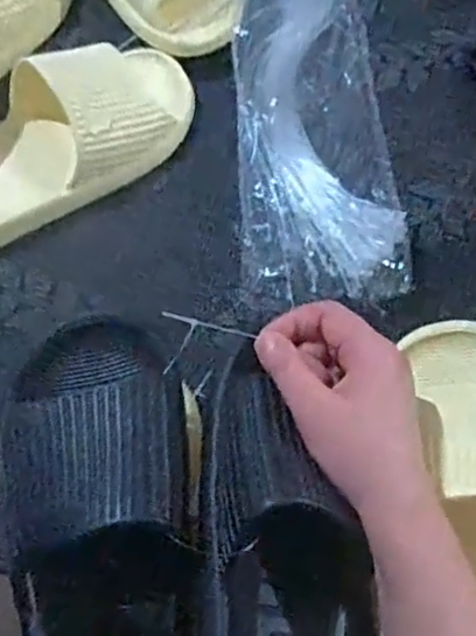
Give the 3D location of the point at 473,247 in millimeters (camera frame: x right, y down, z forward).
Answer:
(192, -56, 567)

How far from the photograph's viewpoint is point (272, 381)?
0.382 meters

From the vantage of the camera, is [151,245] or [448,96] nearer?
[151,245]

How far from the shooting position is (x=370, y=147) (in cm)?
60.3

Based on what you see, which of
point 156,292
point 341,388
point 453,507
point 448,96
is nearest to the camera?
point 341,388

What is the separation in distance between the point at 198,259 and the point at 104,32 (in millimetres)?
253

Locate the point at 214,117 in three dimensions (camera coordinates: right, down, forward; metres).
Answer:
(-0.019, -0.167, 0.616)

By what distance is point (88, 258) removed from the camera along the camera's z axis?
0.570m

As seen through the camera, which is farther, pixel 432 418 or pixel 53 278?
pixel 53 278

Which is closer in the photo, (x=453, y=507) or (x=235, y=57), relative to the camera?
(x=453, y=507)

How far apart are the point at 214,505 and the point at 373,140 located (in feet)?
1.201

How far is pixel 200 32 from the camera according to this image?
0.637 metres

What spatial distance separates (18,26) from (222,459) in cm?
44.1

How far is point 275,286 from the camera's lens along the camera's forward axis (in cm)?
54.7

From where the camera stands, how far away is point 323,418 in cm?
36.2

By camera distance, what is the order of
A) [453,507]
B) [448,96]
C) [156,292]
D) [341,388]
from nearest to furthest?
[341,388] → [453,507] → [156,292] → [448,96]

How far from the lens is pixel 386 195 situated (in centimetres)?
58.4

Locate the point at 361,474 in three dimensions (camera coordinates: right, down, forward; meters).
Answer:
(0.065, 0.083, 0.359)

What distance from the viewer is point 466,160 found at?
606 mm

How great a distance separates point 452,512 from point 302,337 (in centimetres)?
14.3

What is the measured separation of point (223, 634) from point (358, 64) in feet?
1.632

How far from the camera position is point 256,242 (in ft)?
1.813
